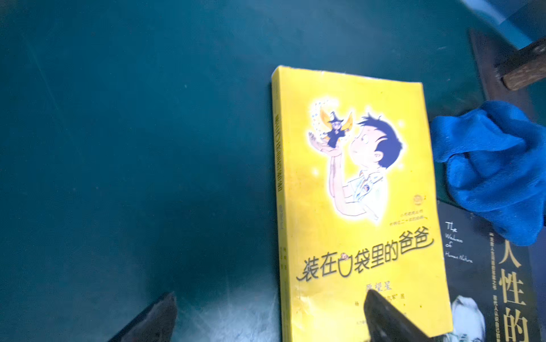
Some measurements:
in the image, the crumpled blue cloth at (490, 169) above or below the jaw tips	above
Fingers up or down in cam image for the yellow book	up
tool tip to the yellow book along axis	6.4 cm
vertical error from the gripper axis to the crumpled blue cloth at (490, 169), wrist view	up 0.7 cm
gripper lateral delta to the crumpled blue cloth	right 22.2 cm
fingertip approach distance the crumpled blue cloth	11.3 cm
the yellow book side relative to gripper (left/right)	right
